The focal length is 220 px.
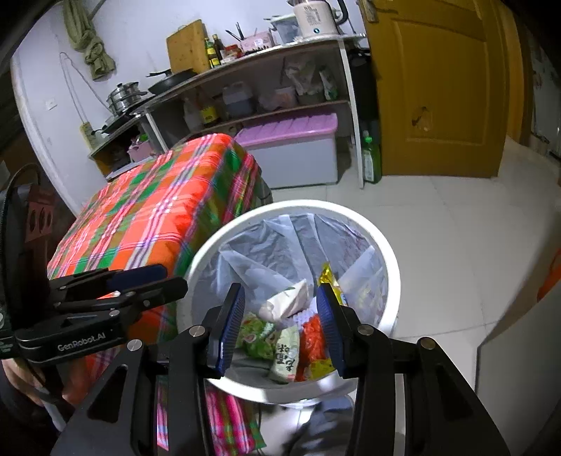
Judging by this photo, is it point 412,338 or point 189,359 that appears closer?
point 189,359

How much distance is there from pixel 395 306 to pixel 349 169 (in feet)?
3.693

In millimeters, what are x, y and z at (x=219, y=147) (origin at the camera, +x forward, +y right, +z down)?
(441, -134, -196)

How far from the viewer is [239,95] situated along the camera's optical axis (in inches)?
40.07

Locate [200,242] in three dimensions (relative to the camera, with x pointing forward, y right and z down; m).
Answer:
(0.288, -0.110, 0.010)

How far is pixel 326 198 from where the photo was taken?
102.7 cm

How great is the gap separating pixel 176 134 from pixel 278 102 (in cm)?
64.8

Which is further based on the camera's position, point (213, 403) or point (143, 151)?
point (143, 151)

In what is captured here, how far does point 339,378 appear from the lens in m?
0.132

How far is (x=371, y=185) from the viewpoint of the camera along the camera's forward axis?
1010 mm

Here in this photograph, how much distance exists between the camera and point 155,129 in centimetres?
93.7

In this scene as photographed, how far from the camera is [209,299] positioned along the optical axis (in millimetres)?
268

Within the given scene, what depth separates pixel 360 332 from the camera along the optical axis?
0.076 m

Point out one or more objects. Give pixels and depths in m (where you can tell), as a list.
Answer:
- translucent grey bag (281, 246): 0.332 m
- tiled floor (456, 218): 0.724 m
- red wrapper (310, 333): 0.269 m
- yellow door (438, 88)

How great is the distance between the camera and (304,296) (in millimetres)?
352

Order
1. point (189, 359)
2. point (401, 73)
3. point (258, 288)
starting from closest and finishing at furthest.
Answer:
point (189, 359) → point (258, 288) → point (401, 73)

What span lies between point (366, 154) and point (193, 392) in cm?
105.0

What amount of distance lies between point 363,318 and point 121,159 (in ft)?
5.625
